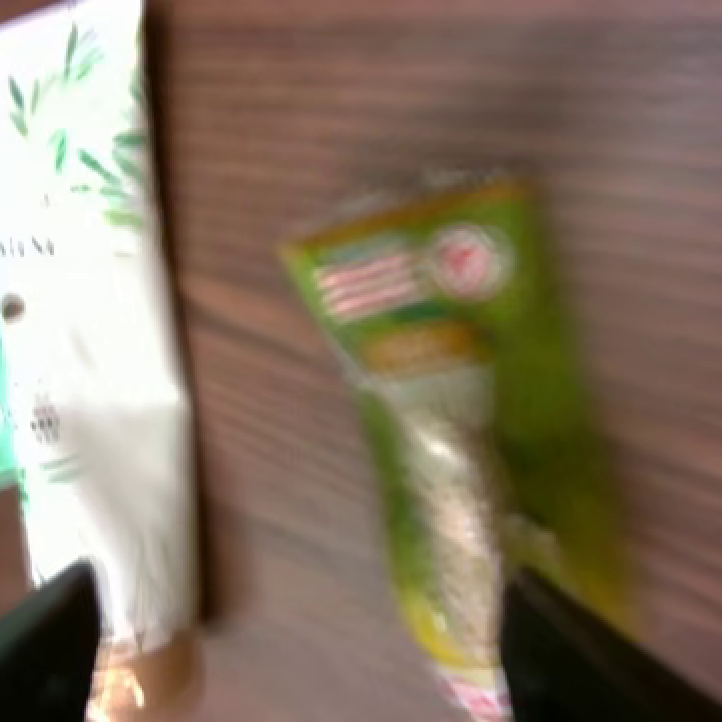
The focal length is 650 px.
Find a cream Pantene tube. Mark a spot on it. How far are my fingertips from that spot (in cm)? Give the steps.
Where the fingertips would meet: pixel (295, 596), depth ≈ 9.5 cm
Cream Pantene tube: pixel (51, 67), depth ≈ 18.2 cm
Ahead = object depth − fingertip depth = 18.2 − 9.5 = 8.7 cm
Right of the fingertips ≈ -6.9 cm
Down from the fingertips ≈ -11.6 cm
Straight-line distance = √(ahead² + right² + down²) = √(8.7² + (-6.9)² + (-11.6)²) = 16.1 cm
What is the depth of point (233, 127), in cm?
18.9
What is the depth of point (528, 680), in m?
0.083
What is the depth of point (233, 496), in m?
0.220
